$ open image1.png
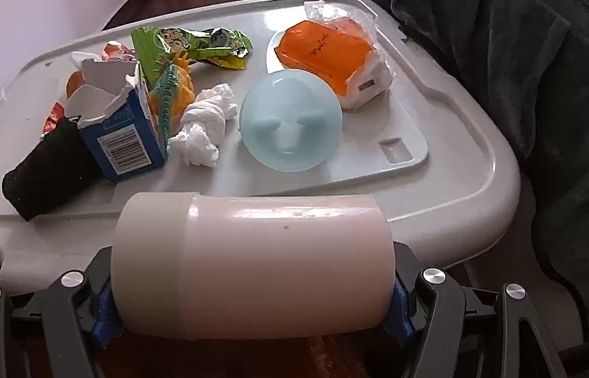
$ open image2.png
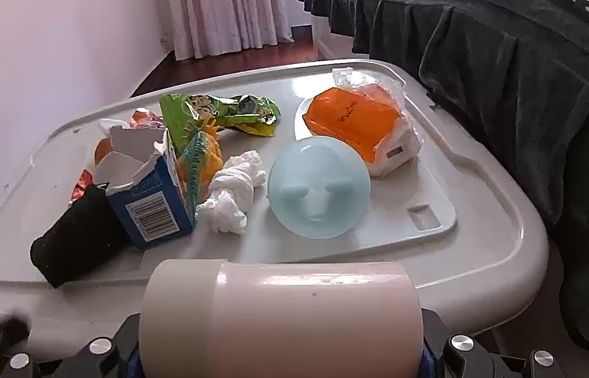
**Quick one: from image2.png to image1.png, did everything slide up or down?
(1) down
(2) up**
2

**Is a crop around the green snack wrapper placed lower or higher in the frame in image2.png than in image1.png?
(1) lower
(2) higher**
1

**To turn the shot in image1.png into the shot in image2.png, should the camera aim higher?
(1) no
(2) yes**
2

